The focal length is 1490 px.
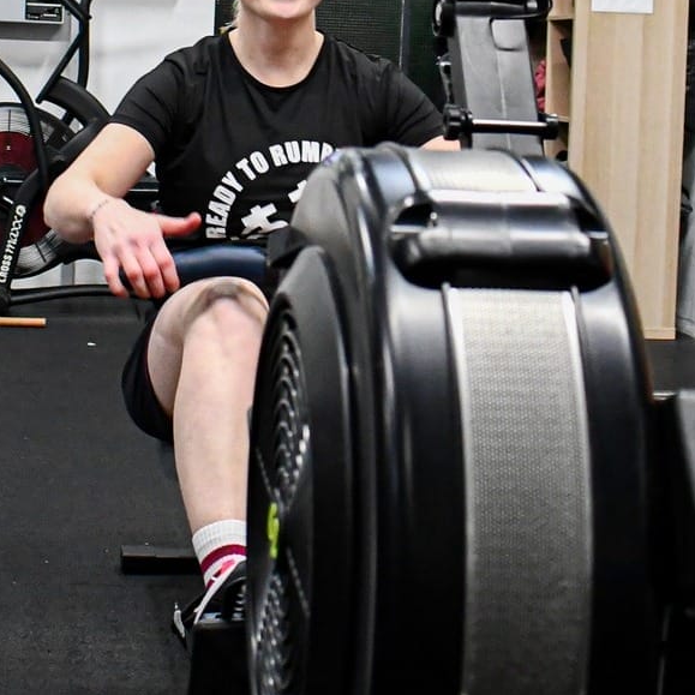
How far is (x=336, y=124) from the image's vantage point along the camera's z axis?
188 centimetres

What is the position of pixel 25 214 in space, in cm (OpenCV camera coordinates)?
(-93, -39, 434)

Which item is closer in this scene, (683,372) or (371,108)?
(371,108)

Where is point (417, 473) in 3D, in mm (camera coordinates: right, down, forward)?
(37, 68, 804)

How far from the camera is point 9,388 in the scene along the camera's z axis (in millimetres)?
3465

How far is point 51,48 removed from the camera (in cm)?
488

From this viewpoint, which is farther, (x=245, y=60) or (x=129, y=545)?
(x=129, y=545)

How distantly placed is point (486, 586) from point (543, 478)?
7cm

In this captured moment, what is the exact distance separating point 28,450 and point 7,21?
2.25 meters

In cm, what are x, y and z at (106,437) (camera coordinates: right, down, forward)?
(-49, 18, 304)

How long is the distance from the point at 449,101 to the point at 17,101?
374 cm

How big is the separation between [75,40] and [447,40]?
11.0ft

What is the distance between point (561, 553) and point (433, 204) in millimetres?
213

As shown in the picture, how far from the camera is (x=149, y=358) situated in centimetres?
177

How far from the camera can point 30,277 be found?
5.01 meters

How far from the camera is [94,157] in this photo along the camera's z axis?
5.66ft

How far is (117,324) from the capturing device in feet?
14.5

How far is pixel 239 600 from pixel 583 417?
1.71 ft

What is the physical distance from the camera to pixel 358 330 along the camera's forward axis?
860mm

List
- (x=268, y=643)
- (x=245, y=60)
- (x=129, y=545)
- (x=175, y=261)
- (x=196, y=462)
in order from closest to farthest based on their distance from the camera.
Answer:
(x=268, y=643) < (x=175, y=261) < (x=196, y=462) < (x=245, y=60) < (x=129, y=545)

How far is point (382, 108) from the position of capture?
1904 mm

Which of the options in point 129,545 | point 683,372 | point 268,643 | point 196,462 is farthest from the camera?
point 683,372

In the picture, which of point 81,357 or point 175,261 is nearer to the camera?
point 175,261
